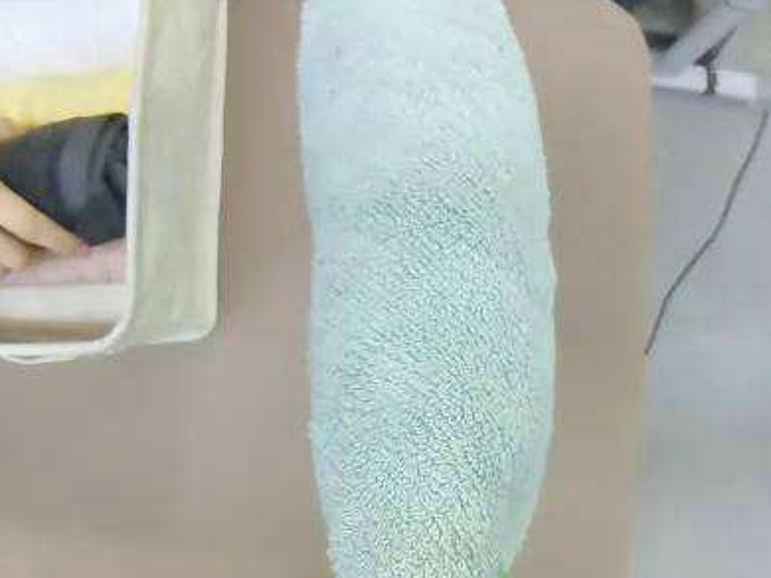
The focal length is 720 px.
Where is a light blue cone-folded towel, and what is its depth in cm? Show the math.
Pixel: (420, 135)
Opposite edges: (313, 391), (552, 382)
Size in pixels = sqrt((552 - 313)^2 + (391 - 382)^2) = 239 px
Actual size: about 4.4 cm
Depth = focal length * actual size / size in pixels = 720 * 4.4 / 239 = 13.3 cm
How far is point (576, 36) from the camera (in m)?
0.490
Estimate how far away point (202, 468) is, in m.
0.541
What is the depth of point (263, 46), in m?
0.498
